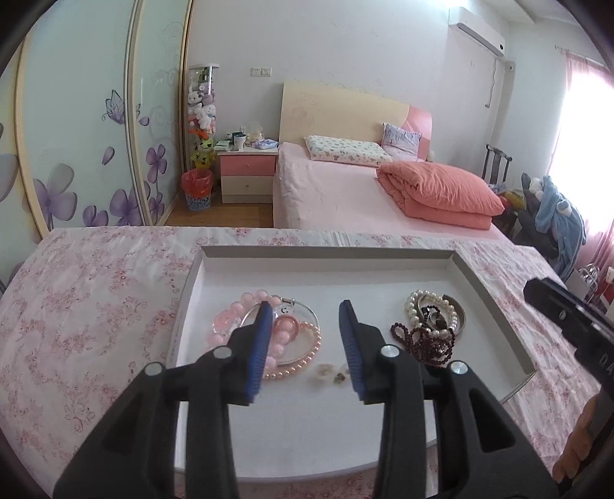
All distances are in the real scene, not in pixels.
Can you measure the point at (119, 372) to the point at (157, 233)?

20.9 centimetres

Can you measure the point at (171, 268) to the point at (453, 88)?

286.5 centimetres

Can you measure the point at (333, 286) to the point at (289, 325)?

7.6 centimetres

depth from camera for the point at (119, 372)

13.3 centimetres

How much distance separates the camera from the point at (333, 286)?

24.9 centimetres

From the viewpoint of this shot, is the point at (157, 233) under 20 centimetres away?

nope

